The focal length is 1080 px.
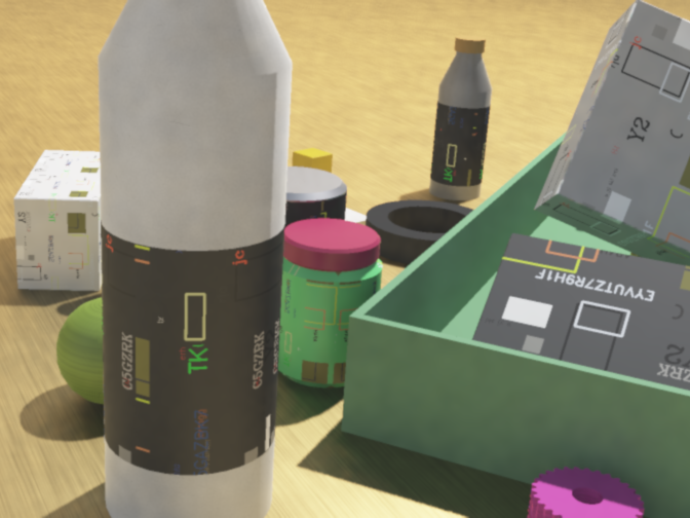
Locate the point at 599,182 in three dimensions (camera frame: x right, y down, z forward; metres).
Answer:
(0.181, -0.055, 0.775)

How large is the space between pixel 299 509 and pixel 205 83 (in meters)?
0.238

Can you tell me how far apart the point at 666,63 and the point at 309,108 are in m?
0.741

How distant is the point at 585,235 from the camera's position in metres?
1.017

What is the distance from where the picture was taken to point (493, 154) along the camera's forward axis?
4.248 feet

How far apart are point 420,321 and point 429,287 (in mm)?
24

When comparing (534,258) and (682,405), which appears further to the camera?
(534,258)

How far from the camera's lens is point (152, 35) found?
0.453m

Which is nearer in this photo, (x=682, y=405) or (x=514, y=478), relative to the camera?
(x=682, y=405)

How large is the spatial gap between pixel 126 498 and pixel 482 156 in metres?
0.663

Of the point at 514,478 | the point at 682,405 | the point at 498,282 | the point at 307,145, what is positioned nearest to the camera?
the point at 682,405

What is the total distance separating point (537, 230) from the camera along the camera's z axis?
3.353 feet

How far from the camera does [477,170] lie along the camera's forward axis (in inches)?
43.51

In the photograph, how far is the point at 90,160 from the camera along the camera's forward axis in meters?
0.896

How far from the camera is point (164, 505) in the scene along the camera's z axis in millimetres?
522

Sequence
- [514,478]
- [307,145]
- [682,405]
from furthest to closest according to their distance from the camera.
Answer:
[307,145] → [514,478] → [682,405]

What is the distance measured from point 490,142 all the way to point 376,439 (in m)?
0.774

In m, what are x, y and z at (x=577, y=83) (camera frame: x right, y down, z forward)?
(0.376, -0.284, 1.761)

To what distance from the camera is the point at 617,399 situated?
570mm

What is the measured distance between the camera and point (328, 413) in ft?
2.184

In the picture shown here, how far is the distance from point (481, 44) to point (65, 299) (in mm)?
497

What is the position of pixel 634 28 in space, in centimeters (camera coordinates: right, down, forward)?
(21.0, -16.8, 79.2)
